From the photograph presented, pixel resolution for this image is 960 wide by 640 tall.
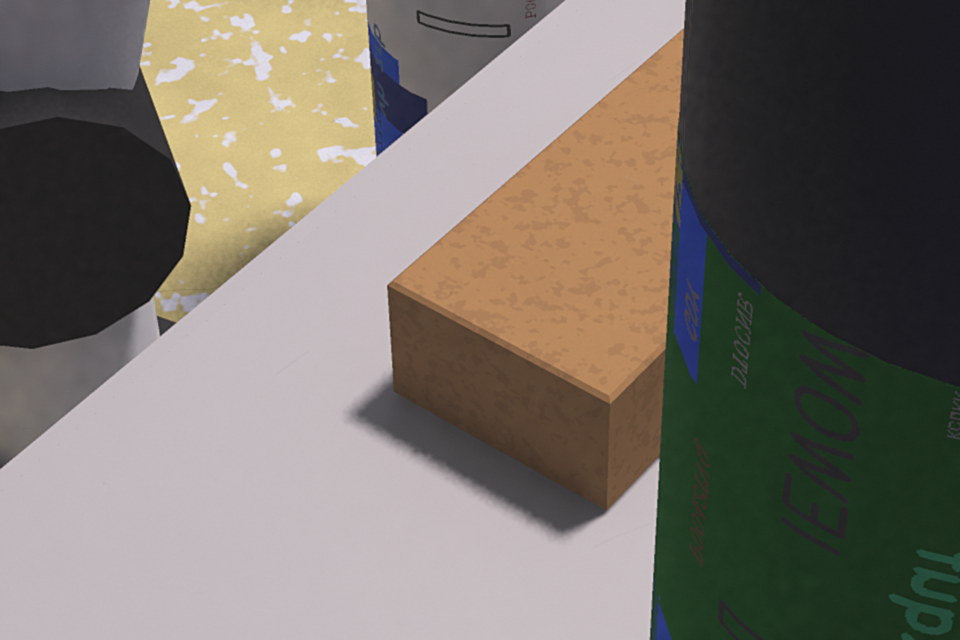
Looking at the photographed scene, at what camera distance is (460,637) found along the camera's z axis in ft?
1.235

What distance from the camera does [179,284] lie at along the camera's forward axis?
2.425ft

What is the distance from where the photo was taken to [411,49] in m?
0.631

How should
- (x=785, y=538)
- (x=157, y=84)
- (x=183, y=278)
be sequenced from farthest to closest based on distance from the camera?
1. (x=157, y=84)
2. (x=183, y=278)
3. (x=785, y=538)

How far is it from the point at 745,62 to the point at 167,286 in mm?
548

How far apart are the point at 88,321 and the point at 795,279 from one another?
386mm

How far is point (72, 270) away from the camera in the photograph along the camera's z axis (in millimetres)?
564

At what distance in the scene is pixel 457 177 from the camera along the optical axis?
45.9cm

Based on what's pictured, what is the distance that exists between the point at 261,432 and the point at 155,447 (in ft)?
0.062

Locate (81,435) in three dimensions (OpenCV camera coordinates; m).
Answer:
(-0.071, 0.021, 0.411)

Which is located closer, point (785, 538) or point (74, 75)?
point (785, 538)

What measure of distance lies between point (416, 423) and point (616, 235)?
49 mm

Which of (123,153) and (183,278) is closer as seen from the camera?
(123,153)

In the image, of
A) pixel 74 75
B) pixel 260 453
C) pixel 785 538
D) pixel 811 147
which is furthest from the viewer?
pixel 74 75

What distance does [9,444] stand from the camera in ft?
2.047

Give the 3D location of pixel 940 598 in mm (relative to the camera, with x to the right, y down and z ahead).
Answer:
(46, 28, 228)

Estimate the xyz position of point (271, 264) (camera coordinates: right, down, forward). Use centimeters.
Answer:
(-4.0, -1.1, 44.2)

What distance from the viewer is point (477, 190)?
456 millimetres

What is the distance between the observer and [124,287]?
1.879ft

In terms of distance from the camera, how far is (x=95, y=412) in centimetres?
41.5

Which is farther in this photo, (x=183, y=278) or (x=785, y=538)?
(x=183, y=278)

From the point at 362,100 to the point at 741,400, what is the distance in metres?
0.585

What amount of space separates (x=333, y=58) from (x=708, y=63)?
61.7 cm
